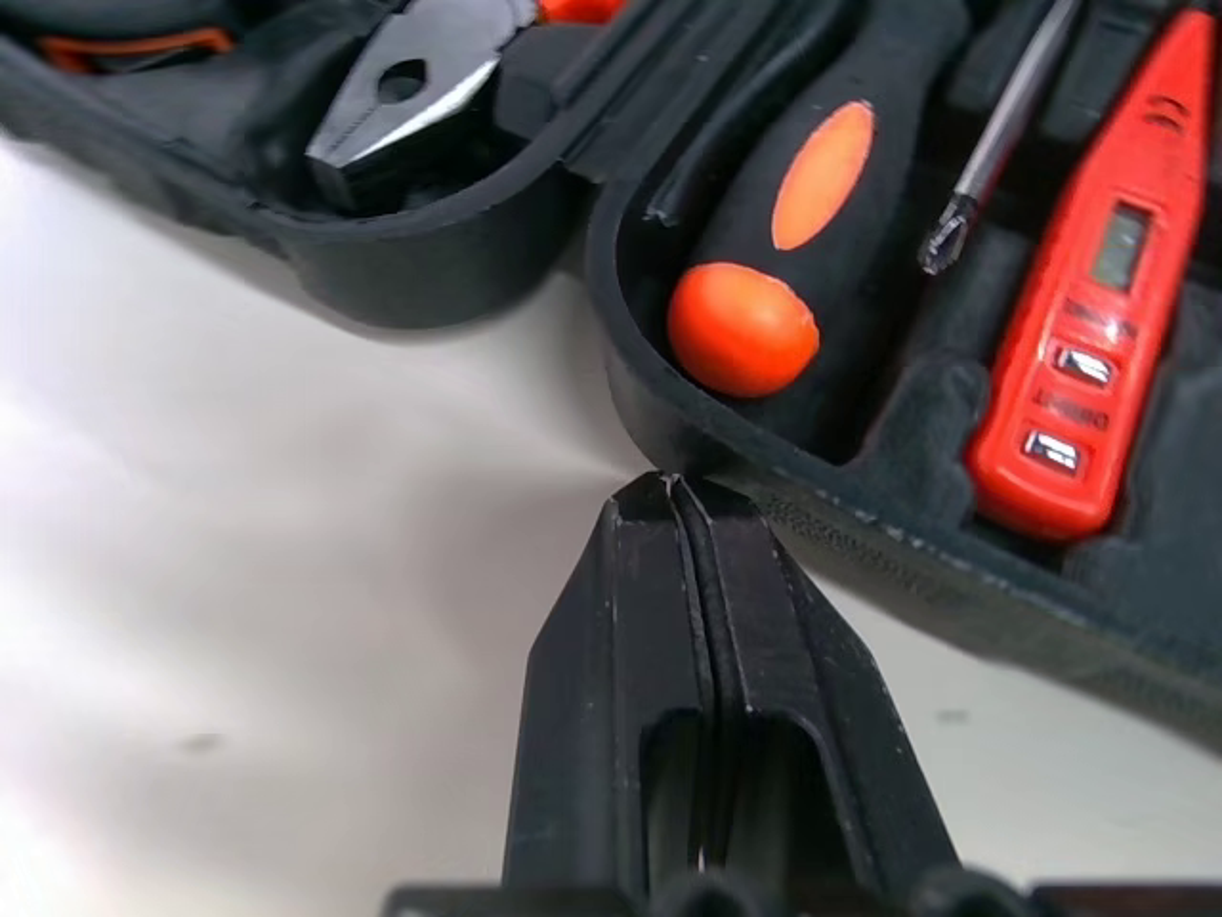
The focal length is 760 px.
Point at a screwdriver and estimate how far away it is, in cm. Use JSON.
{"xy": [795, 234], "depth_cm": 10.3}
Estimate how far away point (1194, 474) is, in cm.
9.2
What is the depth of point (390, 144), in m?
0.104
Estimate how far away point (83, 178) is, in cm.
12.9
